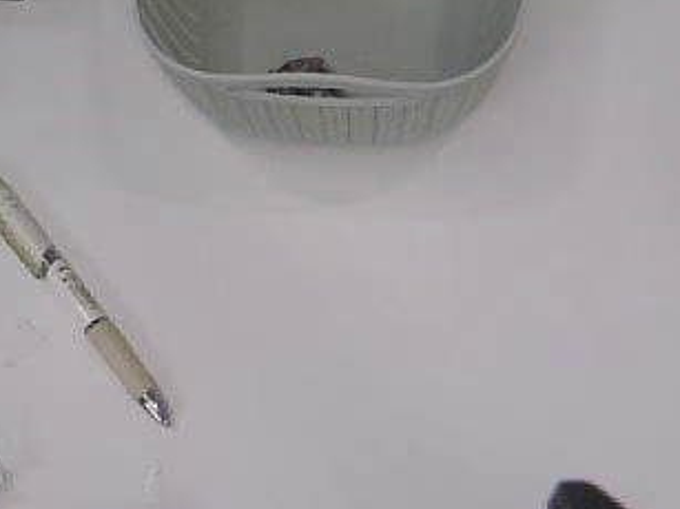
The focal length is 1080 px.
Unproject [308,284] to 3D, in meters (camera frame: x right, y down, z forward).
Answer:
(-0.014, 0.013, 0.475)

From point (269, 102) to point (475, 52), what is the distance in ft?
0.348

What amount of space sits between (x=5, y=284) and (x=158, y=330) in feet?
0.241

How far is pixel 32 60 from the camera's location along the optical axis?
1.670ft

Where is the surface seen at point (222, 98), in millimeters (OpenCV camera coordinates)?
(-46, -61, 425)

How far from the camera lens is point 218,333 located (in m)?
0.470

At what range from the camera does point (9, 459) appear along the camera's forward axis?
45.9cm

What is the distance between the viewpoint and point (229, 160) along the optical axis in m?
0.492

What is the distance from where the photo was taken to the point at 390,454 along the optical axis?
0.453 meters

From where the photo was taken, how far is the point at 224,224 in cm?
48.4

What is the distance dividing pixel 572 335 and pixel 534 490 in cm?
6.7

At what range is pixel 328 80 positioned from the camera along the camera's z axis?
39.4 centimetres

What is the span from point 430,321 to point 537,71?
12.5cm

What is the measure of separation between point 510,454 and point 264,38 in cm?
21.8

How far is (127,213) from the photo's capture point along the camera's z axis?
0.487 metres

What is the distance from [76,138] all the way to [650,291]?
26.3cm

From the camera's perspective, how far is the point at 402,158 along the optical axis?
0.489m

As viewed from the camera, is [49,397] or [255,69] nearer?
[49,397]

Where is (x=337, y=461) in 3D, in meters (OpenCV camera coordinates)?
(-0.001, 0.087, 0.453)
